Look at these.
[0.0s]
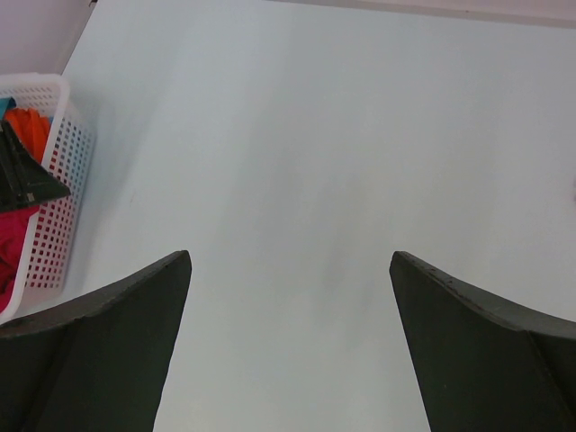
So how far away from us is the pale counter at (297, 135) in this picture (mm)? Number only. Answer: 514
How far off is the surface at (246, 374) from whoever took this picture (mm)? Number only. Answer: 446
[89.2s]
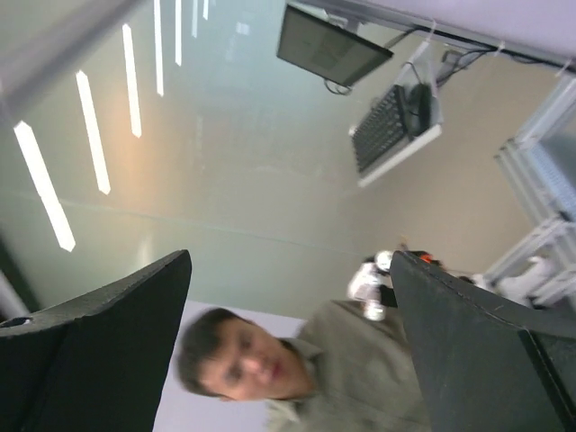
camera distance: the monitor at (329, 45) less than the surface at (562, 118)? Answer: Yes.
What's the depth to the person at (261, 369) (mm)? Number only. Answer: 625
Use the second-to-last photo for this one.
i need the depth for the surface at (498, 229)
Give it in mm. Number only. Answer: 430
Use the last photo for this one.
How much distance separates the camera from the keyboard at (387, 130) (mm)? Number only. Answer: 799
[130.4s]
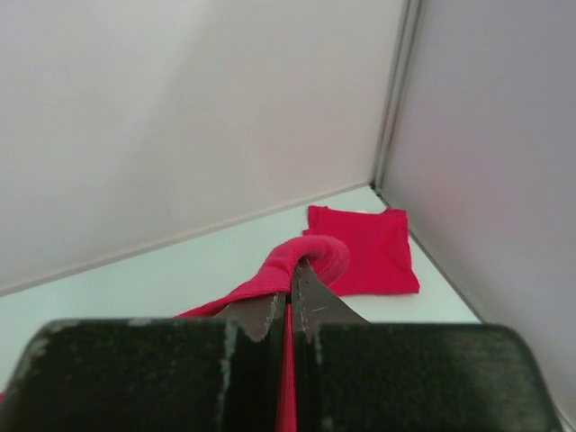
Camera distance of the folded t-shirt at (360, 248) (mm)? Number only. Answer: 747
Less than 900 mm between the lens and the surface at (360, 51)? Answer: Yes.
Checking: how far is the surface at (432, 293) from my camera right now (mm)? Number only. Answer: 704
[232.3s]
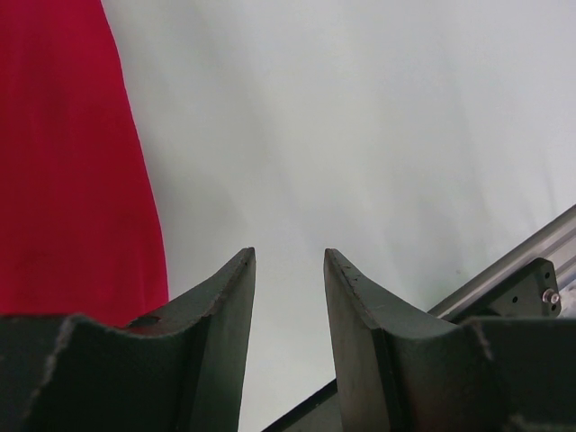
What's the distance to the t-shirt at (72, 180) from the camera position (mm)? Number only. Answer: 171
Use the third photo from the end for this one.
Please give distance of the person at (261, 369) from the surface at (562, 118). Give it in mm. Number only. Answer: 858
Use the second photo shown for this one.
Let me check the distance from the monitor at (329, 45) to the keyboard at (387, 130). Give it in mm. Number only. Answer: 253
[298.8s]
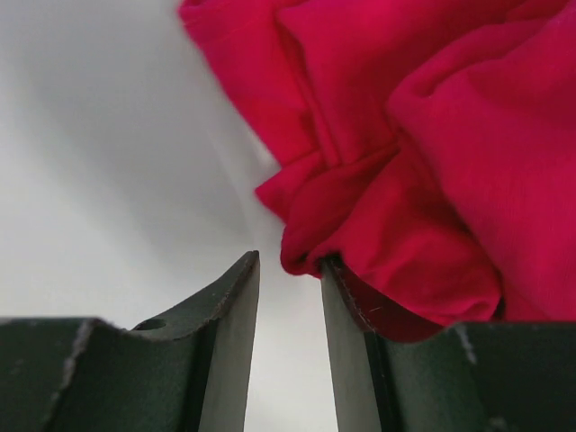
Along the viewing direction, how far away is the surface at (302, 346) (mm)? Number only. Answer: 181
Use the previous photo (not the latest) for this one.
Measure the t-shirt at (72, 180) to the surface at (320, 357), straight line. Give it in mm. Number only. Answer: 204
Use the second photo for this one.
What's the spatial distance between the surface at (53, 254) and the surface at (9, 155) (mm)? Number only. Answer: 587
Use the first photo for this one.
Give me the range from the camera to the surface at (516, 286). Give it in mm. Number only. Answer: 411
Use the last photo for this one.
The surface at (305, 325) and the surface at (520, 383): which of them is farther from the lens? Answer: surface at (305, 325)
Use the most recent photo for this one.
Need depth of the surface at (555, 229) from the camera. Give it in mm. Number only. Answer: 93
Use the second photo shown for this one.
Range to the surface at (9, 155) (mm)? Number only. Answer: 1441
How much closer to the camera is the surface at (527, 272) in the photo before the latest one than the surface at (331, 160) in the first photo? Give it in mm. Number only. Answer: 176
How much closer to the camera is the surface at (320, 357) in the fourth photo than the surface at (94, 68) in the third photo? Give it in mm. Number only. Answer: 249
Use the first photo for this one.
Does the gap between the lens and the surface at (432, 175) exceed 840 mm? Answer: No.
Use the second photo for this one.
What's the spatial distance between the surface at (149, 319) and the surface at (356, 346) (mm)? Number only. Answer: 723
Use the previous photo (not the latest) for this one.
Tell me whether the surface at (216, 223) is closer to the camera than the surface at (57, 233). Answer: No.
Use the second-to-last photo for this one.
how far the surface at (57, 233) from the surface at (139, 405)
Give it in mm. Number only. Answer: 155
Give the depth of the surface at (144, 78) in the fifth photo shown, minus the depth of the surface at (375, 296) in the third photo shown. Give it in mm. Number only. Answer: -571
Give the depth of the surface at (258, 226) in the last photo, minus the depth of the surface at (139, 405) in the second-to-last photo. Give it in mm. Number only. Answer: 106
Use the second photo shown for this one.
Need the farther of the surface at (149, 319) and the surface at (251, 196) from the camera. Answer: surface at (251, 196)
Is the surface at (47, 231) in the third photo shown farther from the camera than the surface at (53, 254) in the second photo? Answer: No.
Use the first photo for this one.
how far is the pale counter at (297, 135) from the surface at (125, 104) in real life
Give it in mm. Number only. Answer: 308
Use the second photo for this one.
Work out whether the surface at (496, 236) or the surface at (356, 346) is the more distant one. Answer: surface at (496, 236)
